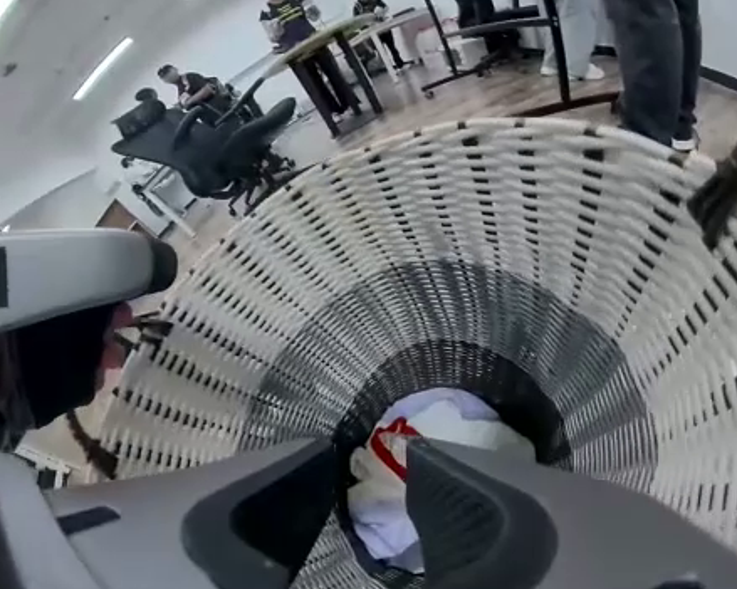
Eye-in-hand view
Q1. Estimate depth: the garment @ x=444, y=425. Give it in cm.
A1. 35.1 centimeters.

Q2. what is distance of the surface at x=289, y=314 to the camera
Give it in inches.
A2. 11.0 inches.

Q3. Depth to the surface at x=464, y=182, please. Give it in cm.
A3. 17.6 centimeters.

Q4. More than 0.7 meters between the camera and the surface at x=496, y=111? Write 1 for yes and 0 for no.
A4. 1

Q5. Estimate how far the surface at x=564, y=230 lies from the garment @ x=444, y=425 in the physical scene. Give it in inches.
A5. 12.7 inches.

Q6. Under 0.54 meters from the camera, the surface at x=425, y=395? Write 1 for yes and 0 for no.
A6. 1

